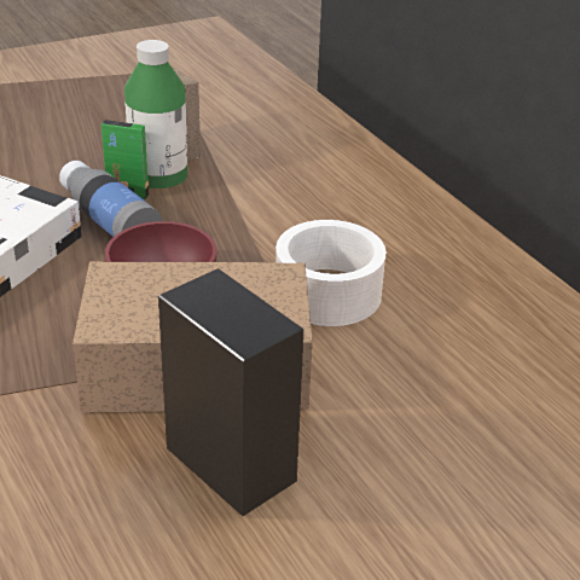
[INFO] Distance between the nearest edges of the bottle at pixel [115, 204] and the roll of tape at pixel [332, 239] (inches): 4.9 in
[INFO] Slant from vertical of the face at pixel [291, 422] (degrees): 0 degrees
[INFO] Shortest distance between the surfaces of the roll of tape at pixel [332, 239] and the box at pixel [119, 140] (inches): 7.3 in
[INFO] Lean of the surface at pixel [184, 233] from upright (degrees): 7 degrees
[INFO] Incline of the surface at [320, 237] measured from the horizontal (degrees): 90 degrees
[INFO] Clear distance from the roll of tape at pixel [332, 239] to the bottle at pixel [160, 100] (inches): 7.4 in
